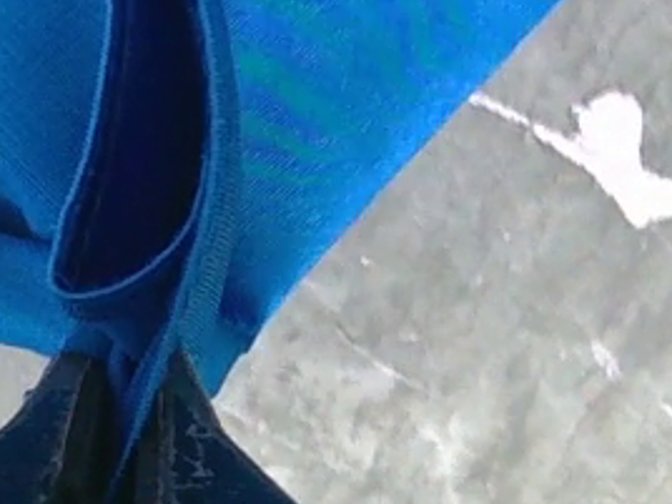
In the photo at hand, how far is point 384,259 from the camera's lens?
187mm

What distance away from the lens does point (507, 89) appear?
0.570 feet

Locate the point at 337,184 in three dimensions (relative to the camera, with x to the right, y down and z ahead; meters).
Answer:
(0.000, -0.011, 0.172)

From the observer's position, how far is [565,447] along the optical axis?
221 mm

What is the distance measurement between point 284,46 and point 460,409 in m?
0.085

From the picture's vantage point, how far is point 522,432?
21.6 centimetres

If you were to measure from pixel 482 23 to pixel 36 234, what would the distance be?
73 mm

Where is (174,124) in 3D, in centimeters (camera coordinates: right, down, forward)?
(-2.2, -1.7, 14.3)

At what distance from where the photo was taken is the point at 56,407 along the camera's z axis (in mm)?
110

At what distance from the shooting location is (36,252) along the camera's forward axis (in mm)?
157

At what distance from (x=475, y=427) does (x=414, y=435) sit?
0.012m

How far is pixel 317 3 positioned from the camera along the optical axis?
0.155 metres

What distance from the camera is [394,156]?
0.571 feet

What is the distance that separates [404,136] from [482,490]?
0.085m

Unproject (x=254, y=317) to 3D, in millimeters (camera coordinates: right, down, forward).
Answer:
(-14, 11, 181)

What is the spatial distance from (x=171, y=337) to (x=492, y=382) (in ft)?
0.290

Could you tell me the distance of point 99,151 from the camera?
0.452ft
